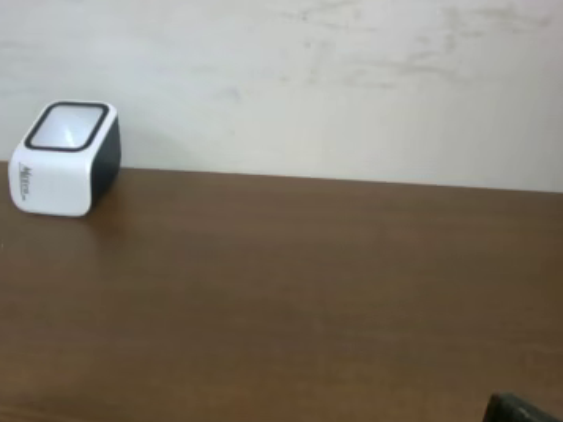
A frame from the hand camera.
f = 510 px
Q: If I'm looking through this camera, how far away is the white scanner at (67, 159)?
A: 49.6 cm
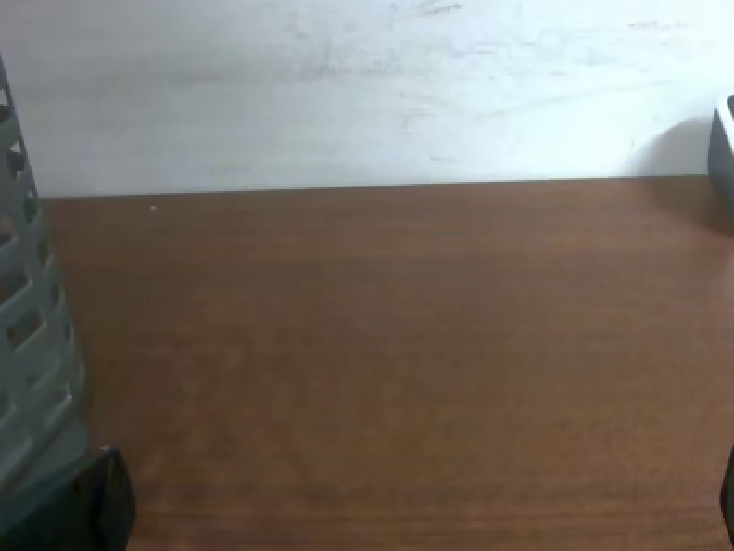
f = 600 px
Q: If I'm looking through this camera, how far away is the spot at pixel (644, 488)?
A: 28.1 cm
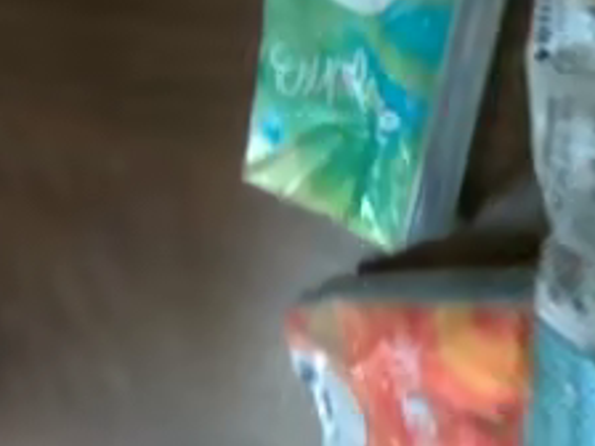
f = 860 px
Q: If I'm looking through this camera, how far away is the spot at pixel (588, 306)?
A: 15.0 cm
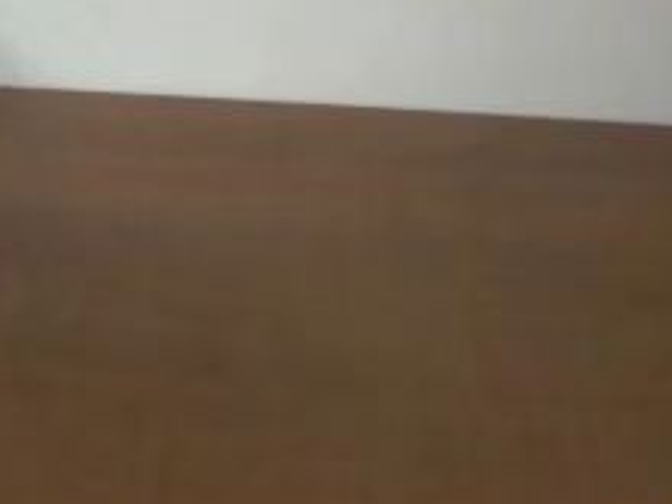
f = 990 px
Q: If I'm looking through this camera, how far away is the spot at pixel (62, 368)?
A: 38.2 cm
